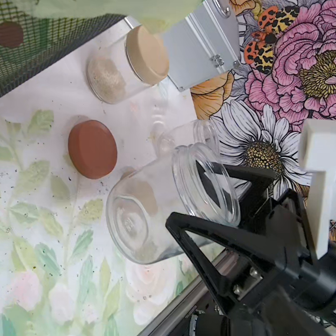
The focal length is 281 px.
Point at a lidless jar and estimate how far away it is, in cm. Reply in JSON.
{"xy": [146, 216], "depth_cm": 25.6}
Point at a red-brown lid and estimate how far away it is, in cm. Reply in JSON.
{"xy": [92, 150], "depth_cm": 40.6}
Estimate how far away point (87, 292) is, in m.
0.364
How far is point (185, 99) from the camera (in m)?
0.731
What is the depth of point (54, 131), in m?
0.385
